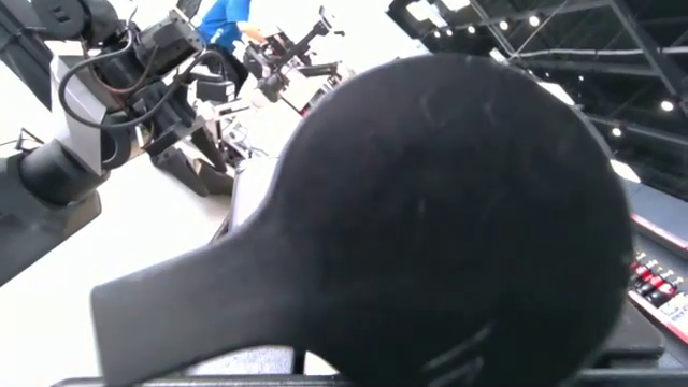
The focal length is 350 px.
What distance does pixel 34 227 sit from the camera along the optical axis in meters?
0.438

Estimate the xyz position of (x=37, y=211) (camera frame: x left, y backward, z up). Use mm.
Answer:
(388, -439, -25)

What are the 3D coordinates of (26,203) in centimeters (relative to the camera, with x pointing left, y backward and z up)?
(39.5, -43.2, -1.5)

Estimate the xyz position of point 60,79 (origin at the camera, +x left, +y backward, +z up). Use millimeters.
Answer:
(323, -396, 129)

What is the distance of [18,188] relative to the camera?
0.427m

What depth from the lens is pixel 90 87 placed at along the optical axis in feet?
1.364

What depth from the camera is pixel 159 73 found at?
444mm

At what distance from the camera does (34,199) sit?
0.437 meters

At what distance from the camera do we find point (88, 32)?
418 mm

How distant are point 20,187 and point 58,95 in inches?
5.61

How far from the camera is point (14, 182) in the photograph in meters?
0.426

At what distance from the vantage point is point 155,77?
0.445 metres

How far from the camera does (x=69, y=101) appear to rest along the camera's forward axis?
0.404 meters
